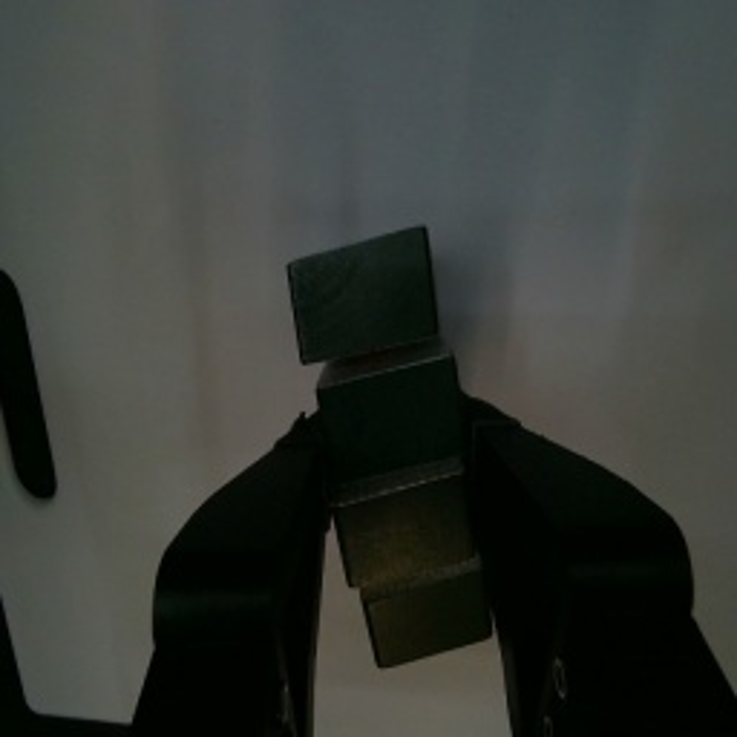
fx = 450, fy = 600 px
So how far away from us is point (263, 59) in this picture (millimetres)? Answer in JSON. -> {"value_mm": 157}
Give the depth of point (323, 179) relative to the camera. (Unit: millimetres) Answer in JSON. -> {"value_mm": 161}
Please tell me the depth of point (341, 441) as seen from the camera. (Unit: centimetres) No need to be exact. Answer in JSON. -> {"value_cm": 11}
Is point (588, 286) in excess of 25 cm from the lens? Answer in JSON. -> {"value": false}
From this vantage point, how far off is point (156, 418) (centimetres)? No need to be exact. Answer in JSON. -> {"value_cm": 19}
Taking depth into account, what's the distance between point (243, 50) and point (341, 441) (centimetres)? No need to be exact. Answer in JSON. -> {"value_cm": 12}
